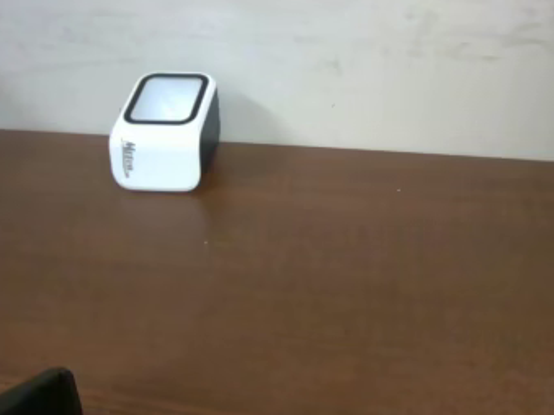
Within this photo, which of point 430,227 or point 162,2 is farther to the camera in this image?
point 162,2

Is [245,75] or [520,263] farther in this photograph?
[245,75]

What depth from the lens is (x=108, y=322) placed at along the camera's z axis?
0.375m

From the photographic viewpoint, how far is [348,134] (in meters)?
0.608

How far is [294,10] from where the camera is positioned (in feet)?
1.802

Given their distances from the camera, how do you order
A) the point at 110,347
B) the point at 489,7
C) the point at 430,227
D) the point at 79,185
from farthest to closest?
1. the point at 79,185
2. the point at 489,7
3. the point at 430,227
4. the point at 110,347

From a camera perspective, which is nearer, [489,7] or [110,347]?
[110,347]

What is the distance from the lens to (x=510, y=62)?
0.523 meters

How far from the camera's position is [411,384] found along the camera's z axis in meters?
0.308

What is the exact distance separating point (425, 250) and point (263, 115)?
27.6 cm

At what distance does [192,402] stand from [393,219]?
0.246 m

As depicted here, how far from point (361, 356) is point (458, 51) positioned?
35.1 centimetres

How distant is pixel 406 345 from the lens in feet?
1.103

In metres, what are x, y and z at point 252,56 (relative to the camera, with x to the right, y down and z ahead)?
(-0.025, -0.166, 0.587)

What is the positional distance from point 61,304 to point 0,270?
0.246ft

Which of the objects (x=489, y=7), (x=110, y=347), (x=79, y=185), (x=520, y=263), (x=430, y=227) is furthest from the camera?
(x=79, y=185)

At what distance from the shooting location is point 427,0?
51.2cm

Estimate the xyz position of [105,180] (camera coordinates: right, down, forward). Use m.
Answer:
(-0.173, -0.028, 0.567)

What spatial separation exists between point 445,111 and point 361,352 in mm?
333

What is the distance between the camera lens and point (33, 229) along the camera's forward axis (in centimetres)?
48.6

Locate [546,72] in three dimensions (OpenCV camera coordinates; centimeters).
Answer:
(28.0, -14.0, 51.9)

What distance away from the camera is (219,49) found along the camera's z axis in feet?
1.941

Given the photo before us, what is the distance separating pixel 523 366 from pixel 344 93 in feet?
1.186
